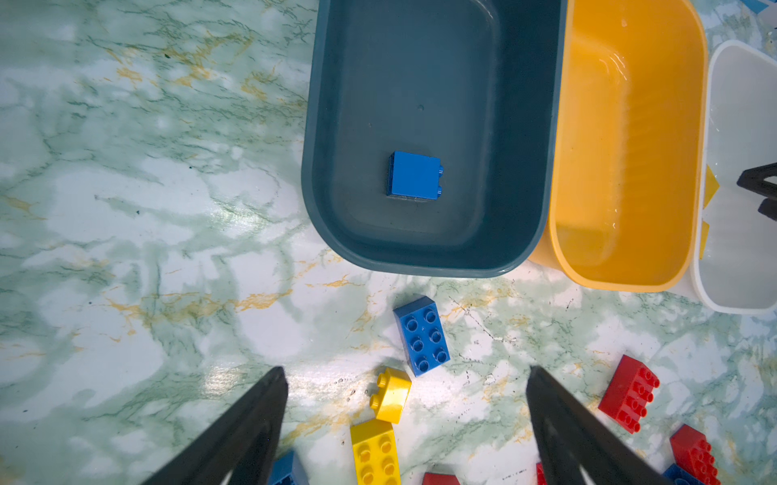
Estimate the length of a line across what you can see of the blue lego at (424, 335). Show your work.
True size ≈ 3.2 cm
Edges: (403, 341), (442, 330)
Size in the image = √((442 - 403)² + (341 - 330)²) = 41 px
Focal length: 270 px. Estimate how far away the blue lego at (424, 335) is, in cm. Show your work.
Depth = focal length · true size / size in the image = 270 · 3.2 / 41 = 21.1 cm
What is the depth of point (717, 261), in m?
0.336
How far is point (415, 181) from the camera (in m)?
0.217
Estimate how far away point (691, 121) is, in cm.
25.1
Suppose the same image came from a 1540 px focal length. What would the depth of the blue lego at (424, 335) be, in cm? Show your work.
Depth = focal length · true size / size in the image = 1540 · 3.2 / 41 = 120.2 cm
